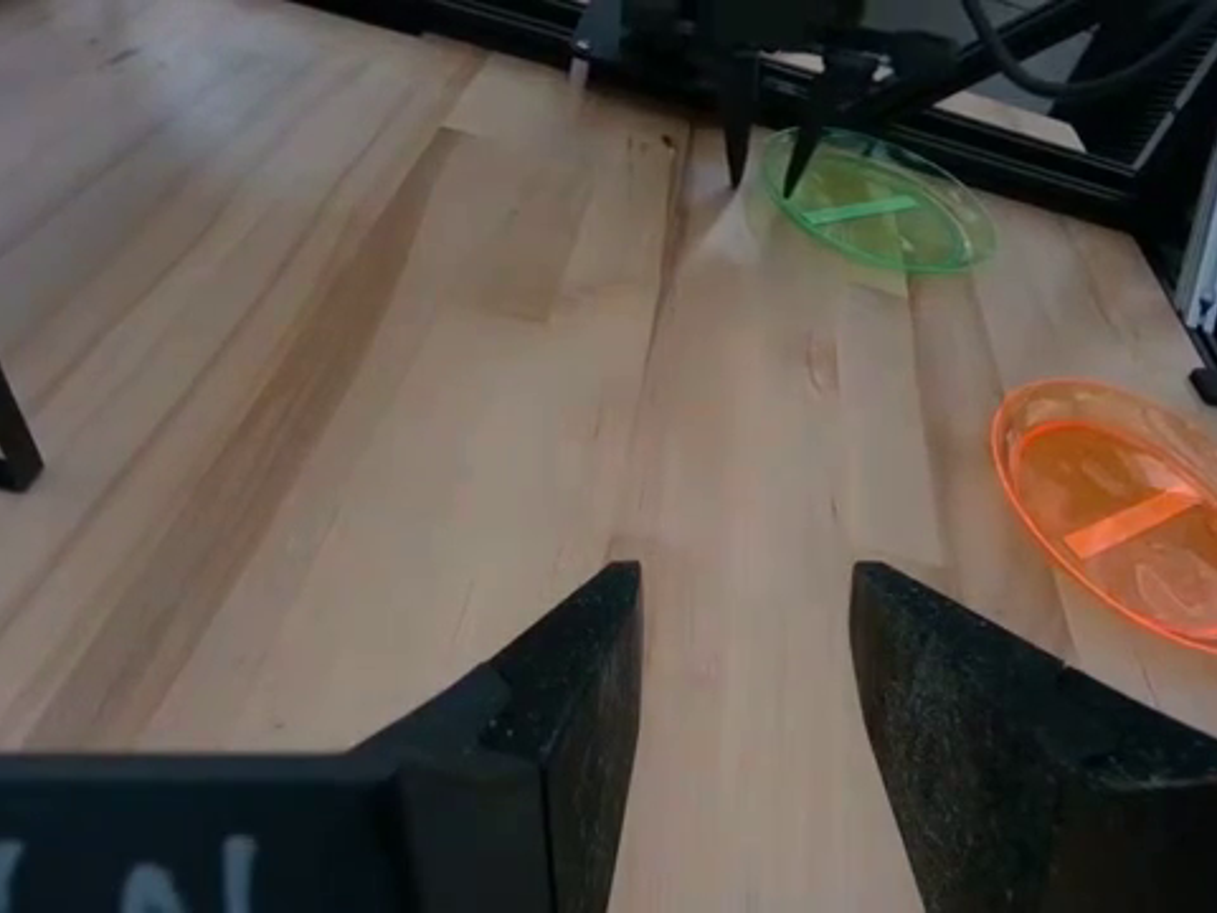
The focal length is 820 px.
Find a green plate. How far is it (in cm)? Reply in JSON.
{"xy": [878, 201], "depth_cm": 52.5}
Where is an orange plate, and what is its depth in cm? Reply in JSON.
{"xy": [1167, 528], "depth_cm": 37.9}
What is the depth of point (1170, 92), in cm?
60.8
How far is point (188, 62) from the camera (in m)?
0.442
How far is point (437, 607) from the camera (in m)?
0.264
